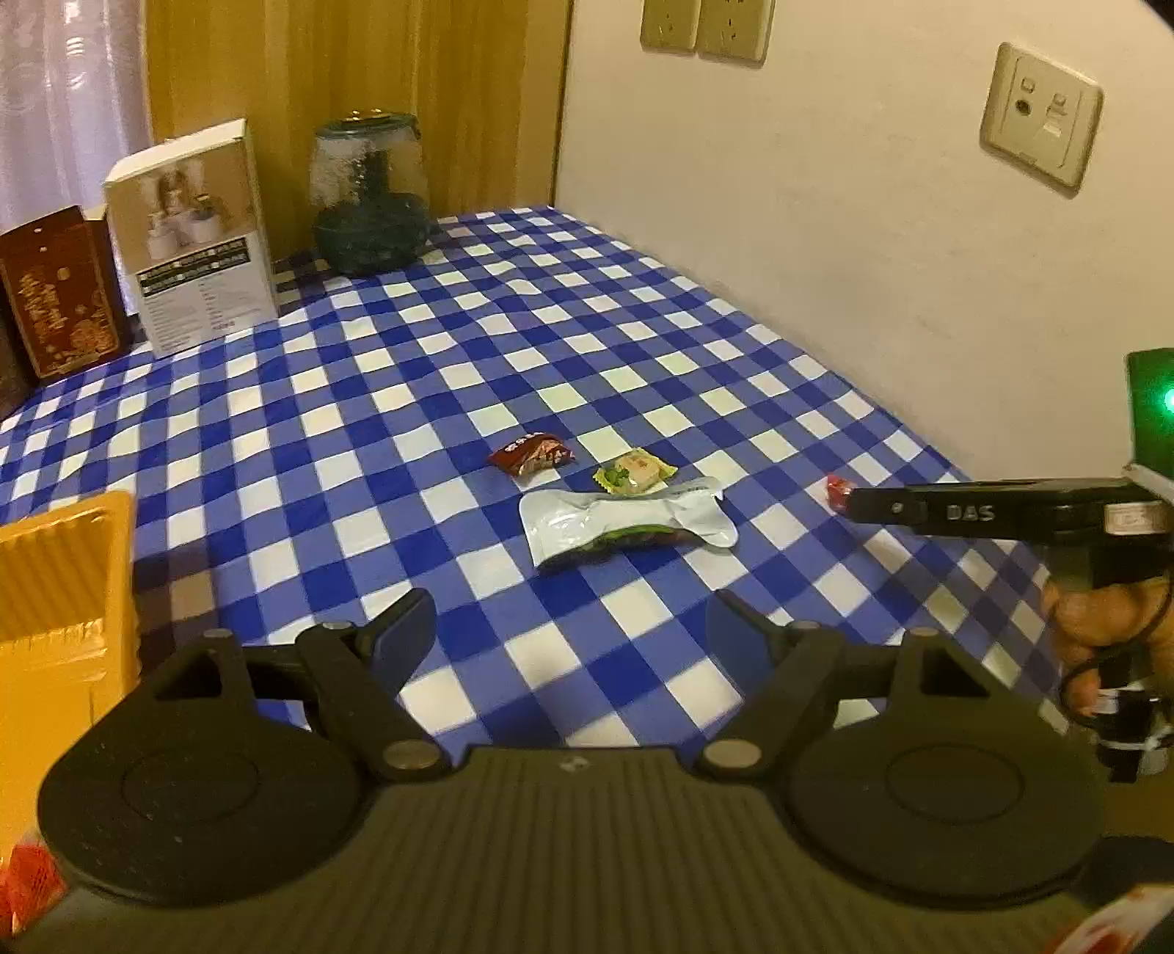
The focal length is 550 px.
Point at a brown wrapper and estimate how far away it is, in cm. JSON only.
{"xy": [529, 452], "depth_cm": 33.5}
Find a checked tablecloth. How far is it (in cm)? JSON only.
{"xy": [439, 382], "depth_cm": 39.8}
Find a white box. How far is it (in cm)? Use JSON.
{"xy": [195, 235], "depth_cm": 35.8}
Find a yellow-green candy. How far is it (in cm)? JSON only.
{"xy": [634, 470], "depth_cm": 33.2}
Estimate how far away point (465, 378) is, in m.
0.405
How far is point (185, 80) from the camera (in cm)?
34.3
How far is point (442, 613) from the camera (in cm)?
26.1
